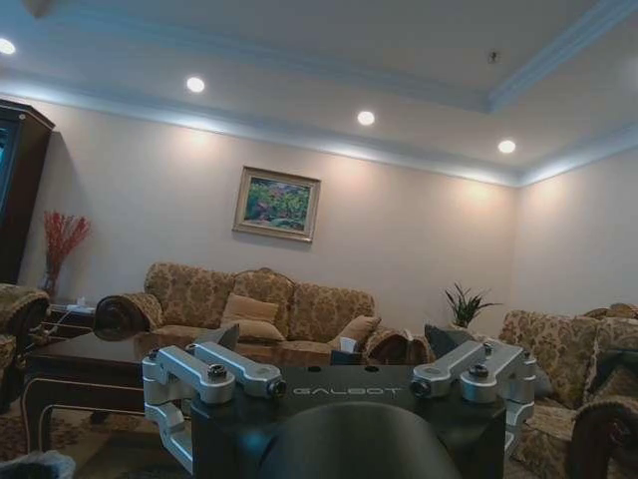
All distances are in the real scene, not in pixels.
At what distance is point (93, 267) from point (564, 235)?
14.110 ft

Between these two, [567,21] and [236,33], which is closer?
[567,21]

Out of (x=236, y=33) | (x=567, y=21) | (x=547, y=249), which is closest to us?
(x=567, y=21)

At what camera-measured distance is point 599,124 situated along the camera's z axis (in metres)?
3.160

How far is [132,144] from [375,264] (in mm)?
2645

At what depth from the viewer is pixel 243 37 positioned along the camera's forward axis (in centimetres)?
284.8

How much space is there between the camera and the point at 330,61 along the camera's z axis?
9.823 feet

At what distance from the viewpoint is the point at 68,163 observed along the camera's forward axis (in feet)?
11.804

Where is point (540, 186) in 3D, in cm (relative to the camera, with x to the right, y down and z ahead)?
(231.5, -58.2, 396.9)

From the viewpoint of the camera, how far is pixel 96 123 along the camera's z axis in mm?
3680

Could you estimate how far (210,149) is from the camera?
3827 mm

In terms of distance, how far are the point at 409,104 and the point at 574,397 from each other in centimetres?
241.8

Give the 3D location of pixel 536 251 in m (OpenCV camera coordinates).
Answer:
(2.207, 0.090, 3.857)

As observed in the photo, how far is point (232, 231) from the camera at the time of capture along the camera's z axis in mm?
3773

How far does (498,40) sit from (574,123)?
1219 mm

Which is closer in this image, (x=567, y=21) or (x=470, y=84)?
(x=567, y=21)

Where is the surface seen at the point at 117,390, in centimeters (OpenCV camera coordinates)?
(-78.1, 58.4, 152.9)

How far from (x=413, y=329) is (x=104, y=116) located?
3.646 metres

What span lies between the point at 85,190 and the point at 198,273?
4.477 ft

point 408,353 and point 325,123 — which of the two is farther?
point 325,123

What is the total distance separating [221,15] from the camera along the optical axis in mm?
2643

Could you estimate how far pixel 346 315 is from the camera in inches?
137.67

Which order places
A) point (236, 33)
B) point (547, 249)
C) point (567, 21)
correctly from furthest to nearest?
point (547, 249) → point (236, 33) → point (567, 21)
